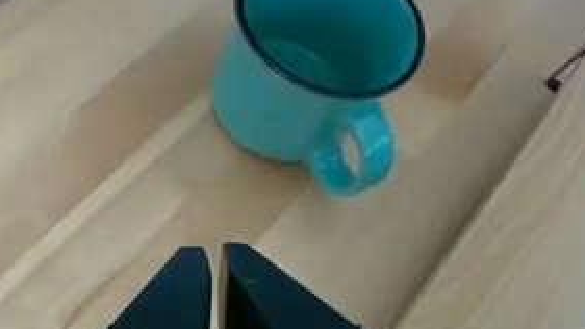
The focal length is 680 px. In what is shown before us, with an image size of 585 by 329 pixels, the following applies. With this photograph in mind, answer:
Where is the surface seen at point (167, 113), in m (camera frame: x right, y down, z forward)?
(-0.084, -0.034, 0.441)

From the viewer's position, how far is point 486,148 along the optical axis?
0.52 metres

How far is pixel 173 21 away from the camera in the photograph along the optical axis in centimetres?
47.8

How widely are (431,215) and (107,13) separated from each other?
0.26 m

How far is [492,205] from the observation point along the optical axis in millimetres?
441

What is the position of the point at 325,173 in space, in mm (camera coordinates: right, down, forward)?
(18, 6, 421)

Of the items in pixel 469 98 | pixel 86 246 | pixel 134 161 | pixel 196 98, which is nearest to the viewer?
pixel 86 246

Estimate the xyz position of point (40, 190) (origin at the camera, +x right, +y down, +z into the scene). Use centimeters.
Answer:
(-15.2, 1.6, 38.7)

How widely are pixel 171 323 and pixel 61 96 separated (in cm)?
37.6

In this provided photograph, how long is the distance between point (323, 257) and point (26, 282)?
0.18 m

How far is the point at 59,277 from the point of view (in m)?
0.37

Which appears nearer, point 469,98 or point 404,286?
point 404,286

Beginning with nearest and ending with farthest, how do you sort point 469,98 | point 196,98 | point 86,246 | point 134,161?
point 86,246 → point 134,161 → point 196,98 → point 469,98

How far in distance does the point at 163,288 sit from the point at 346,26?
0.37 meters

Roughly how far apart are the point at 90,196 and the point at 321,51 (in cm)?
17.8

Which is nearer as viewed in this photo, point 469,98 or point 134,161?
point 134,161

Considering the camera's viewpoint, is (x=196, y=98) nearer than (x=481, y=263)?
No

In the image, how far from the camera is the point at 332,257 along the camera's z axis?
0.44 metres

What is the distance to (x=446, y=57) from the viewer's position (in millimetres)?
550

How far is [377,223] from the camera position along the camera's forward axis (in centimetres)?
45.9

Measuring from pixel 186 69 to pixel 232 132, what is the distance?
6.3 cm

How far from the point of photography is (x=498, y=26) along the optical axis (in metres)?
0.58

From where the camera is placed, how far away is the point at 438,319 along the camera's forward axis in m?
0.39
